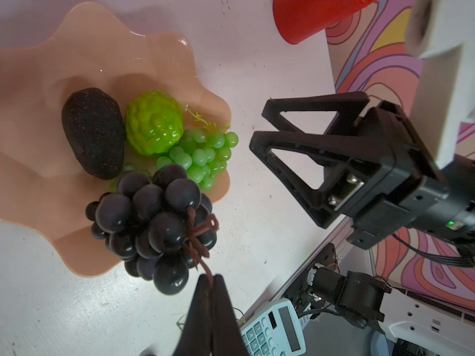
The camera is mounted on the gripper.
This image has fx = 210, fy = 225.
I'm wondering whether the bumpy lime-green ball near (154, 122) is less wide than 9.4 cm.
yes
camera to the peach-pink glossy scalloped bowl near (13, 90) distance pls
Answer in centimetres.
Its depth is about 18 cm.
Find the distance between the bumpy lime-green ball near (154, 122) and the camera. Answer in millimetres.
Depth: 219 mm.
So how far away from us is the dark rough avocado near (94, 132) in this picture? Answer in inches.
Roughly 8 in from the viewpoint.
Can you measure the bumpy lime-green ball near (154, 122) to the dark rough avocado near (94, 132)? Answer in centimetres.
roughly 6 cm
